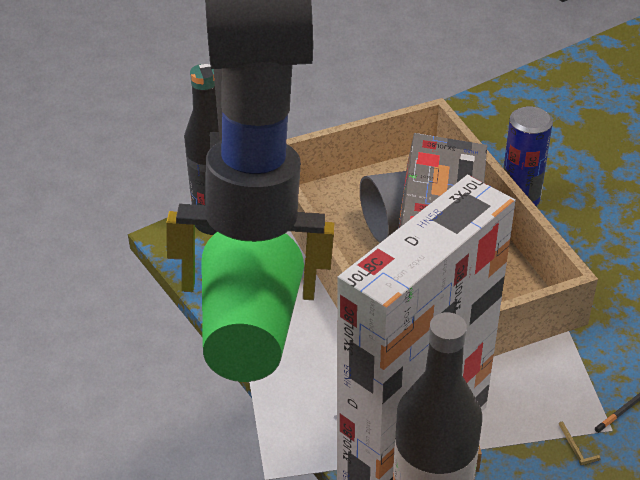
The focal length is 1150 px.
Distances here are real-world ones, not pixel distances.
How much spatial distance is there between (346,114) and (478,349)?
1.956 metres

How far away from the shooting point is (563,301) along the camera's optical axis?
1.305 meters

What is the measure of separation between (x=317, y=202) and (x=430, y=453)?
0.572m

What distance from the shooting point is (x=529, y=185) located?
1471mm

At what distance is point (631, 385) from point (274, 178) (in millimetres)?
626

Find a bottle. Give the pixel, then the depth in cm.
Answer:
(439, 412), 98.5 cm

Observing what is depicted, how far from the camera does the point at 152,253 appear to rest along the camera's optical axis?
1.452 metres

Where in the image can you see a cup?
[248,304]

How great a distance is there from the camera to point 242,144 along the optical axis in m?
0.822

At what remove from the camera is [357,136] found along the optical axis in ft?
5.015

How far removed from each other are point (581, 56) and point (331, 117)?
1344 millimetres

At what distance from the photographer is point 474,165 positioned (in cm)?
136.8

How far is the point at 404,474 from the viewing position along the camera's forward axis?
104.6 centimetres

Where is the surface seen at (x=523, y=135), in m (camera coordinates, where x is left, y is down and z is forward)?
(-0.250, -0.129, 1.420)

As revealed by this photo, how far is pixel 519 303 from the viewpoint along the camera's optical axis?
127.7cm

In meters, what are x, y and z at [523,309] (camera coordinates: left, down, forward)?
(-0.226, 0.077, 1.284)

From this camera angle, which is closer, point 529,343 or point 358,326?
point 358,326

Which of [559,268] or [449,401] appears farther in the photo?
[559,268]

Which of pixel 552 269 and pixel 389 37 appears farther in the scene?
pixel 389 37
